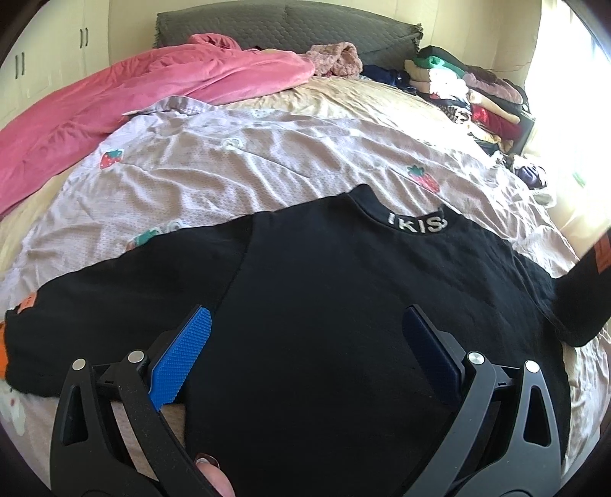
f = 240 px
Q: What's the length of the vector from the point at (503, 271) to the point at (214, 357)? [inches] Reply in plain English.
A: The actual distance between the point at (503, 271) and the point at (214, 357) is close to 13.0 inches.
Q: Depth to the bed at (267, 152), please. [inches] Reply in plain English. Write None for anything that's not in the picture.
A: The depth of the bed at (267, 152) is 12.4 inches.
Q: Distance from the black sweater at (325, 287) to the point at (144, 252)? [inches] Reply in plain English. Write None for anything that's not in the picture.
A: As the crow flies, the point at (144, 252) to the black sweater at (325, 287) is 6.5 inches.
